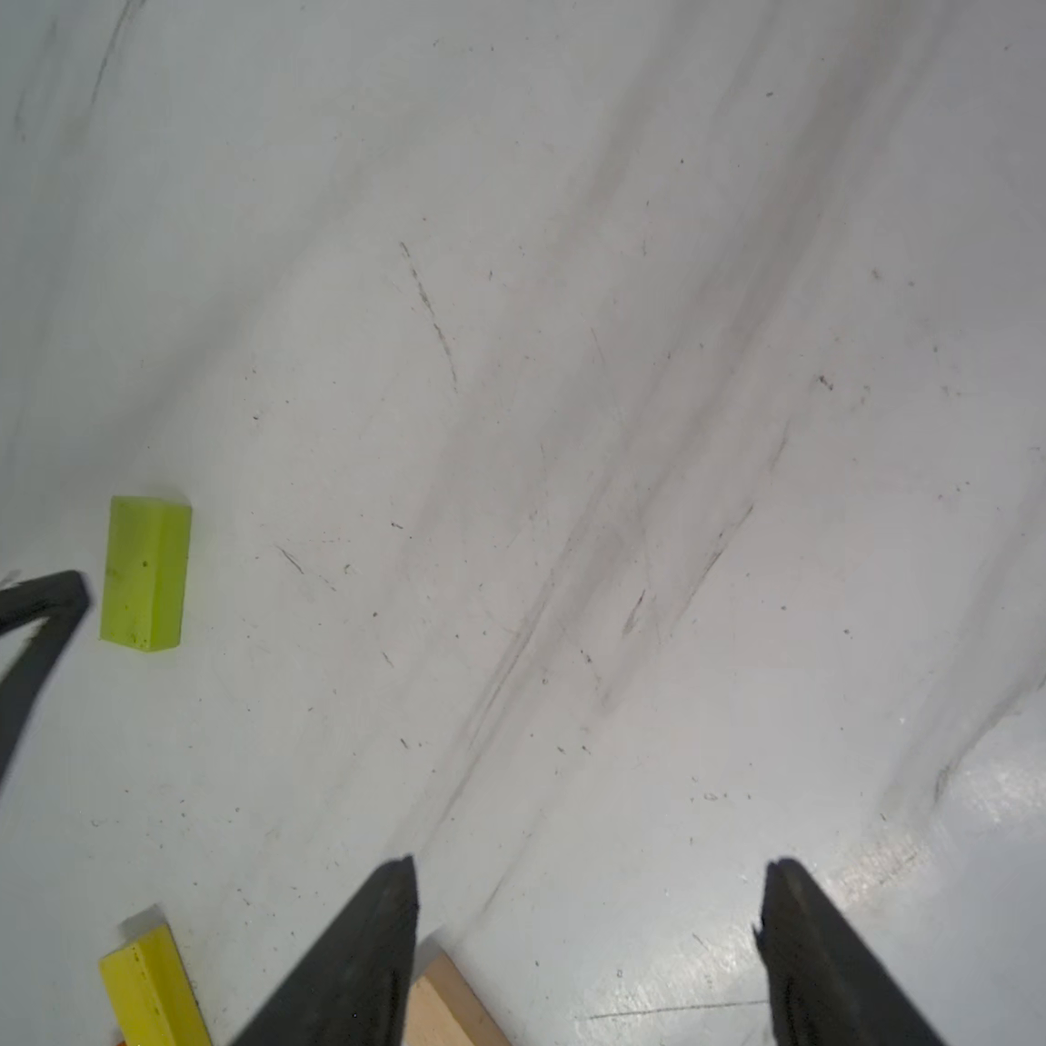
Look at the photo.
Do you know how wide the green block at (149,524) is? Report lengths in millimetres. 34 mm.
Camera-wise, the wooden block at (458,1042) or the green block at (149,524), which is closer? The wooden block.
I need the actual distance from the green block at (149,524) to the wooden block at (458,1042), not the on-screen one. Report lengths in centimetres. 22.7 cm.
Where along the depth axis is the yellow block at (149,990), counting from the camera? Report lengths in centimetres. 26.4 cm.
